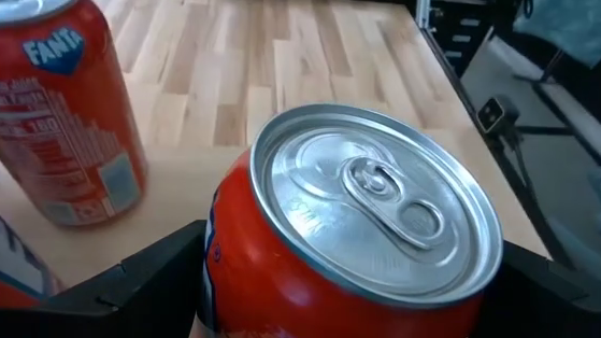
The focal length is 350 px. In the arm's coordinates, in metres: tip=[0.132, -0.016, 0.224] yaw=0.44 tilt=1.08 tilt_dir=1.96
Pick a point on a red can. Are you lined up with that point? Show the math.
Red can: at (348, 247)
Spot straight below the gripper: (323, 235)
Offset right in the picture ~ -0.002 m
Offset up in the picture ~ -0.022 m
Picture right, in the arm's axes = (cos(yaw), sin(yaw)) = (cos(0.44), sin(0.44)) = (0.905, 0.426)
Picture up, in the arm's axes = (-sin(yaw), cos(yaw)) = (-0.426, 0.905)
Move = offset right * picture right + offset up * picture up = -0.002 * (0.905, 0.426) + (-0.022) * (-0.426, 0.905) = (0.008, -0.021) m
New position = tip + move = (0.132, -0.016) + (0.008, -0.021) = (0.140, -0.037) m
Length of the move = sqrt(0.008**2 + (-0.021)**2) = 0.022 m
Lined up (within 0.02 m)? 0.022 >= 0.02, so no
